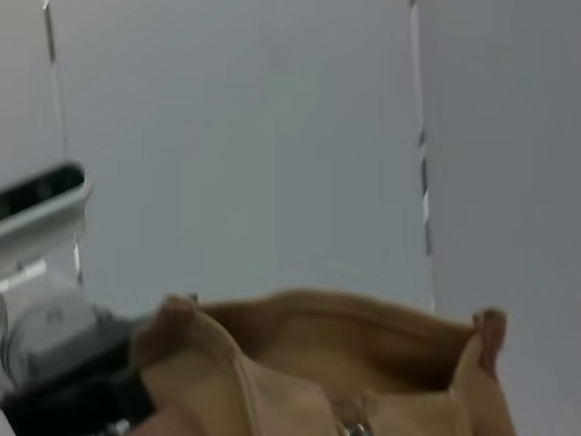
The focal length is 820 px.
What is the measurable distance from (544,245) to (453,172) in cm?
15.7

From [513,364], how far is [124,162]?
1.500ft

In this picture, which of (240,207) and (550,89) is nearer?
(550,89)

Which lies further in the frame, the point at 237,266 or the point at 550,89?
the point at 237,266

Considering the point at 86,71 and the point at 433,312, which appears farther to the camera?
the point at 433,312

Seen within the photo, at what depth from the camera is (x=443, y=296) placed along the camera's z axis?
96.9cm

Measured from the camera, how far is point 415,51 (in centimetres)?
95.5

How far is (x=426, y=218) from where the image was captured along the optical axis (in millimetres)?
980

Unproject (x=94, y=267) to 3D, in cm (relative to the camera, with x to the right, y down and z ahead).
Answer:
(-20.6, 5.2, 86.1)

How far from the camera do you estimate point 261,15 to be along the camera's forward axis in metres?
0.891

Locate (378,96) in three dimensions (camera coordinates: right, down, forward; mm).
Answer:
(100, -139, 946)

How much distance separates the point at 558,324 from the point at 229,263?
343mm

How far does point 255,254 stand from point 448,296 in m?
0.231

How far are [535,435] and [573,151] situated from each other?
11.69 inches

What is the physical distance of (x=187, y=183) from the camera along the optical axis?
34.81 inches

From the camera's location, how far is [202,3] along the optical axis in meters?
0.870

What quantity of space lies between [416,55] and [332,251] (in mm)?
245

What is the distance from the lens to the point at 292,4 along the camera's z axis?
35.50 inches

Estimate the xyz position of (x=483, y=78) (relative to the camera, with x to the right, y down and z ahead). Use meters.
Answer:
(0.196, -0.142, 0.853)

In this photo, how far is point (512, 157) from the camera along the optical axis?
0.827m

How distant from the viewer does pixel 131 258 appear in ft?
2.861
